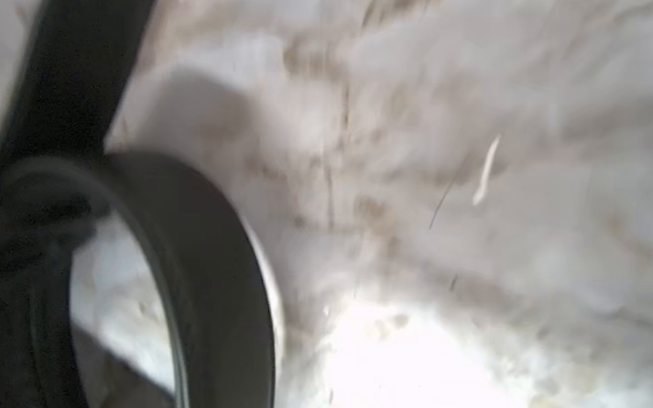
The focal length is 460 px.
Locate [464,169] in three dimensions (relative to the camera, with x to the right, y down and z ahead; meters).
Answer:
(0.040, -0.009, 0.129)

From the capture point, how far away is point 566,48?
116 millimetres

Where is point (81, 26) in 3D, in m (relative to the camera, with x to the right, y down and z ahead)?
(-0.073, -0.050, 0.143)

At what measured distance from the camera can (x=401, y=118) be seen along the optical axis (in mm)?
134

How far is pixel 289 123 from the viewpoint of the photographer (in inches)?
5.81

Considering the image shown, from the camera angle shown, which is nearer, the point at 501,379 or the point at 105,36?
the point at 501,379

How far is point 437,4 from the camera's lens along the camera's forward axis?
0.127 m

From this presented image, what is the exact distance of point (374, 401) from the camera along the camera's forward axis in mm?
148

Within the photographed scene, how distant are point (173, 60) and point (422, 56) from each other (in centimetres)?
8.6

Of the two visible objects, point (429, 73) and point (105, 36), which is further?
point (105, 36)

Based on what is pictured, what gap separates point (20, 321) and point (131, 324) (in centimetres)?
3.9

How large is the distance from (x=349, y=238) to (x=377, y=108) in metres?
0.039

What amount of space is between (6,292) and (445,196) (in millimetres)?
144

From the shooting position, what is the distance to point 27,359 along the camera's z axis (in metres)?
0.181

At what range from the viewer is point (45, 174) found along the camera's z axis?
14.3 cm

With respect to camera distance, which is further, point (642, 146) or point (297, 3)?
point (297, 3)

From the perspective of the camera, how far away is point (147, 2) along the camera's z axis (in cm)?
15.9
